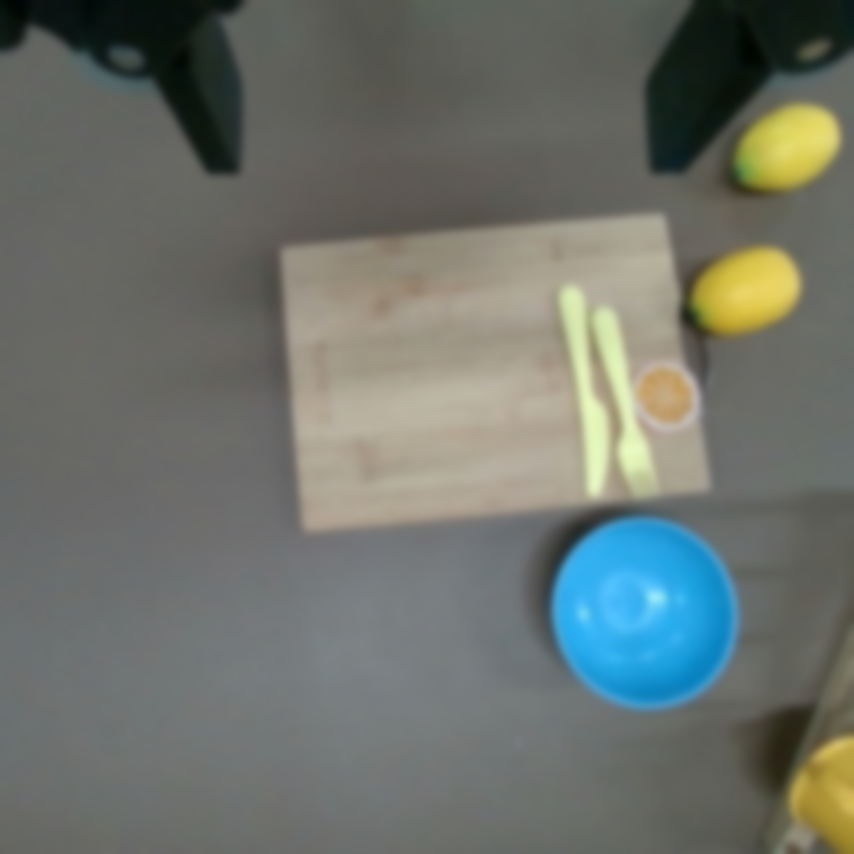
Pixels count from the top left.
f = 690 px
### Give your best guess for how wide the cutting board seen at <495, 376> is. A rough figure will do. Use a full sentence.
The cutting board seen at <495, 376> is roughly 13 inches across.

